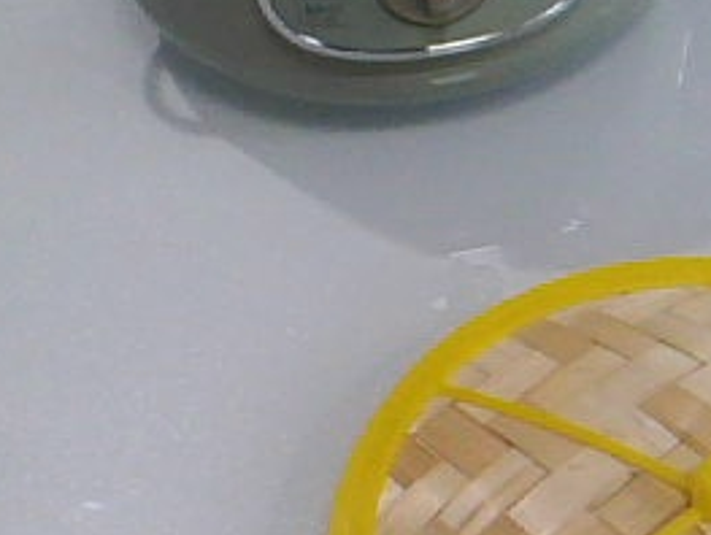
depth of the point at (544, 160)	51.5 centimetres.
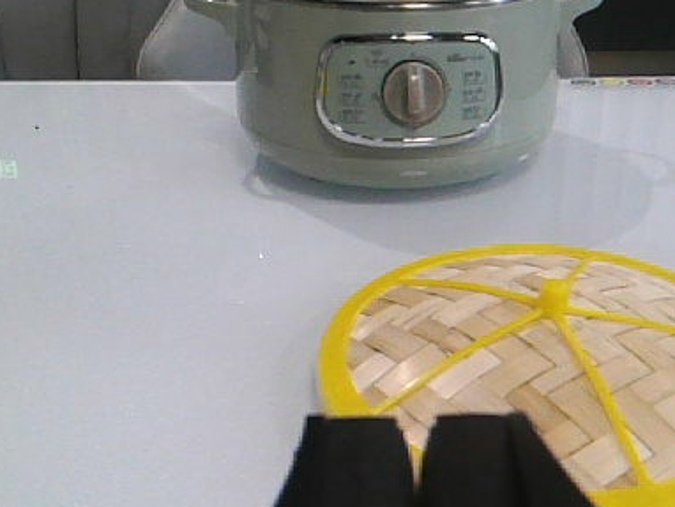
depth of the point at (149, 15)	137.6 centimetres.
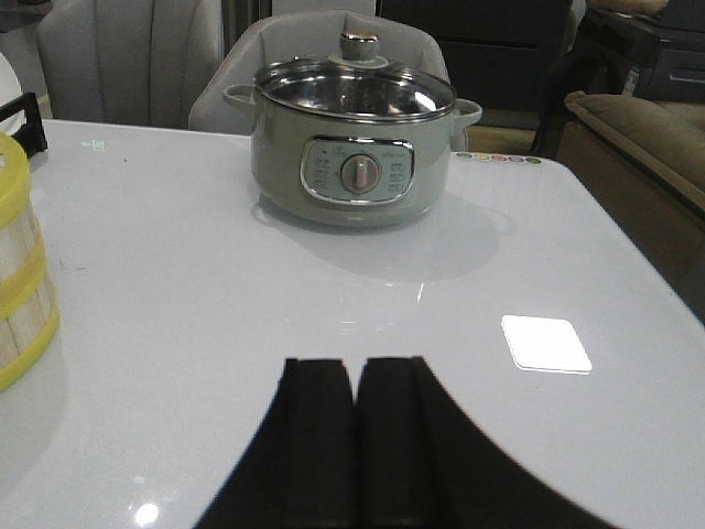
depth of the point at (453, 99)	62.5 centimetres.
